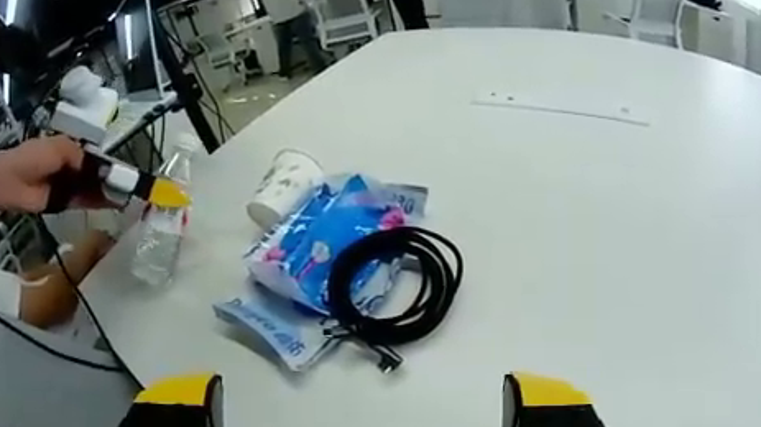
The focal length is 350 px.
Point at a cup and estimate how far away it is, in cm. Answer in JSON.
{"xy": [283, 188], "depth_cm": 36.5}
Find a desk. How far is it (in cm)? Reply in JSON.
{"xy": [633, 217], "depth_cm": 26.8}
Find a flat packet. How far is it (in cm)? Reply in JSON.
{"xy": [272, 324], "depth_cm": 27.9}
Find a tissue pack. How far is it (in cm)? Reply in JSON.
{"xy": [313, 237], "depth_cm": 30.3}
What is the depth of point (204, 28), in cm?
415.1
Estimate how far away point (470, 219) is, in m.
0.33
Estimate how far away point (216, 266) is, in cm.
38.0
